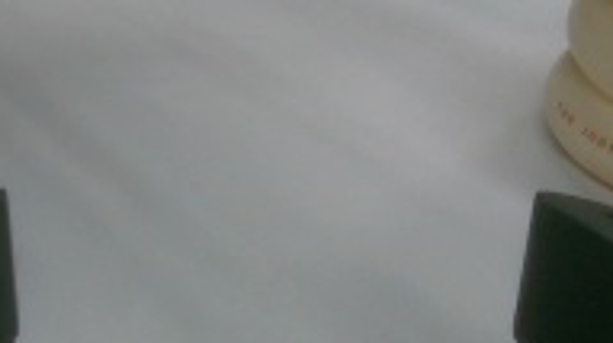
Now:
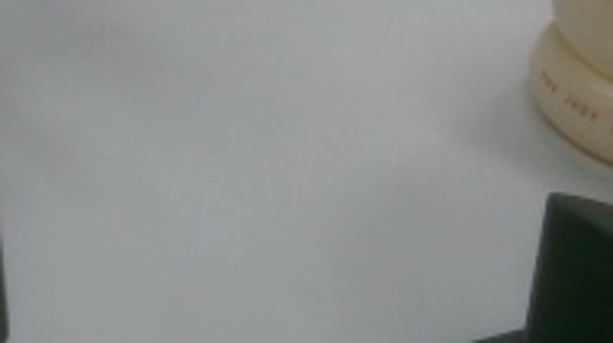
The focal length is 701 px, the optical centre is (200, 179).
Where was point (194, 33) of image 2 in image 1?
[204, 60]
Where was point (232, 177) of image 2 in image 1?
[245, 209]
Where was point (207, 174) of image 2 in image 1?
[219, 206]
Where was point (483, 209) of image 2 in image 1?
[500, 243]
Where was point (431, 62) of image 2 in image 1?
[444, 90]
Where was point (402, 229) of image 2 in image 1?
[418, 263]
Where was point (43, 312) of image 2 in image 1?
out of view
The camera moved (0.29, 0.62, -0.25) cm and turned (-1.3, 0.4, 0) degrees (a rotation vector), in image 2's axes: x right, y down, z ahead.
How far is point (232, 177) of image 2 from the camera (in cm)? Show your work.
Match in image 1: (245, 209)
Lens distortion: small
With the camera's turn undone = (245, 209) rotated by (1.3, -0.4, 0) degrees = (240, 193)
Shift in y = 193 - 177 = 16 px
Pixels from centre = 193 - 179 = 14 px
Depth = (focal length · move down - pixels from centre · move ahead) / shift = (701 · 0.62 - 14 · (-0.25)) / 16 = (434.62 - (-3.5)) / 16 = 438.12 / 16 = 27.4 cm
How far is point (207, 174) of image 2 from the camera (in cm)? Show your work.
Match in image 1: (219, 206)
Lens distortion: small
With the camera's turn undone = (219, 206) rotated by (1.3, -0.4, 0) degrees = (214, 190)
Shift in y = 190 - 174 = 16 px
Pixels from centre = 190 - 179 = 11 px
Depth = (focal length · move down - pixels from centre · move ahead) / shift = (701 · 0.62 - 11 · (-0.25)) / 16 = (434.62 - (-2.75)) / 16 = 437.37 / 16 = 27.3 cm
